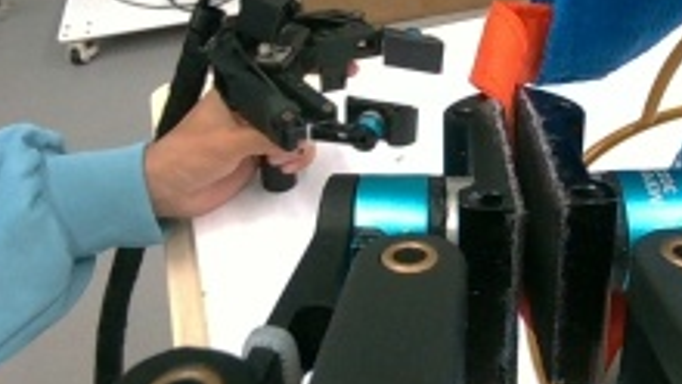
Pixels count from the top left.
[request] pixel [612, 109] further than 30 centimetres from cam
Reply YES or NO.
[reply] YES
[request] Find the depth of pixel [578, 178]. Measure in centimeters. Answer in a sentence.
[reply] The camera sees pixel [578, 178] at a depth of 8.2 centimetres.
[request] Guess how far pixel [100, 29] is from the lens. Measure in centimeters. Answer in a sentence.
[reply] The depth of pixel [100, 29] is 194.7 centimetres.
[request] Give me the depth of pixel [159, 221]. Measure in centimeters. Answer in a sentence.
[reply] In this image, the depth of pixel [159, 221] is roughly 46.6 centimetres.
